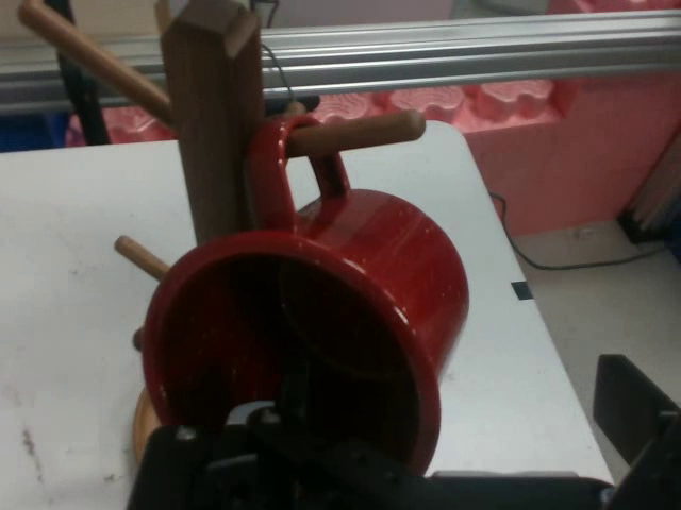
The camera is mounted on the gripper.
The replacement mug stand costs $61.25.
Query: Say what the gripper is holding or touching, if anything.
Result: The gripper is at the rim of the mug and appears to be touching it.
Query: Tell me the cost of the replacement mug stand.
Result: The replacement mug stand costs $61.25.
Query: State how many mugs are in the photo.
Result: There is one mug.
Query: Using depth, how far is the red mug @ [362, 267] from point [592, 303]? In mm, please. Format: JSON
Result: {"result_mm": 1195}
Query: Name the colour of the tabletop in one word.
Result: White
